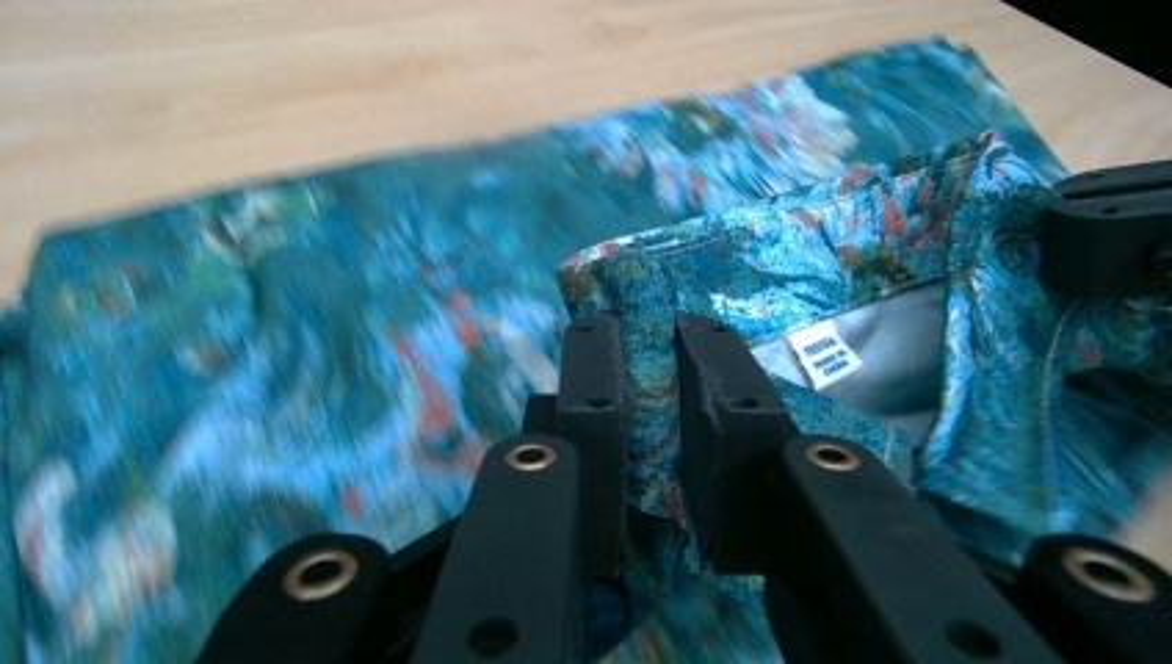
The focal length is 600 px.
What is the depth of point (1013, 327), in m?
0.14
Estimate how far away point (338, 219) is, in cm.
19.0
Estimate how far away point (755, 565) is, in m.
0.08
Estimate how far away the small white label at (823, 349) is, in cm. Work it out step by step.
Actual size ~ 1.3 cm
Edges: (811, 327), (839, 378)
Apparent size = sqrt((839 - 811)**2 + (378 - 327)**2) = 58 px
Distance = focal length * actual size / apparent size = 600 * 1.3 / 58 = 13.4 cm
